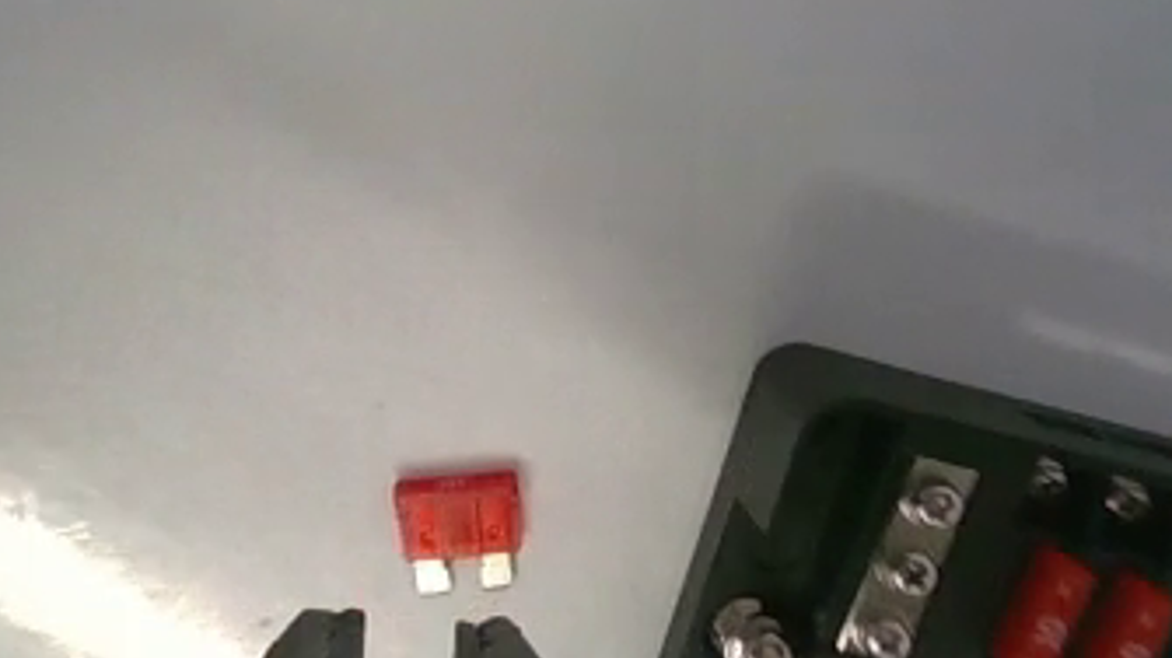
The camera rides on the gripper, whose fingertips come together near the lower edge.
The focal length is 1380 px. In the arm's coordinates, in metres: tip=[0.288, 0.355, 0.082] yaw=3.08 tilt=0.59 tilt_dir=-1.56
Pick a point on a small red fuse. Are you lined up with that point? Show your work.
Small red fuse: at (456, 519)
Spot straight below the gripper: (414, 478)
Offset right in the image ≈ 0.006 m
Offset up in the image ≈ -0.006 m
Image right, in the arm's axes = (cos(yaw), sin(yaw)) = (cos(3.08), sin(3.08)) = (-0.998, 0.062)
Image up, in the arm's axes = (-sin(yaw), cos(yaw)) = (-0.062, -0.998)
Move = offset right × image right + offset up × image up = 0.006 × (-0.998, 0.062) + (-0.006) × (-0.062, -0.998) = (-0.006, 0.006) m
Target = tip + move = (0.288, 0.355) + (-0.006, 0.006) = (0.282, 0.361) m
Distance to move = √((-0.006)² + 0.006²) = 0.008 m
Lined up (within 0.02 m)? 0.008 < 0.02, so yes
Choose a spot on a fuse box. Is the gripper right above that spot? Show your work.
Fuse box: at (984, 628)
Spot straight below the gripper: (414, 478)
Offset right in the image ≈ 0.080 m
Offset up in the image ≈ -0.014 m
Image right, in the arm's axes = (cos(yaw), sin(yaw)) = (cos(3.08), sin(3.08)) = (-0.998, 0.062)
Image up, in the arm's axes = (-sin(yaw), cos(yaw)) = (-0.062, -0.998)
Move = offset right × image right + offset up × image up = 0.080 × (-0.998, 0.062) + (-0.014) × (-0.062, -0.998) = (-0.079, 0.019) m
Target = tip + move = (0.288, 0.355) + (-0.079, 0.019) = (0.209, 0.374) m
Distance to move = √((-0.079)² + 0.019²) = 0.081 m
Lined up (within 0.02 m)? 0.081 ≥ 0.02, so no
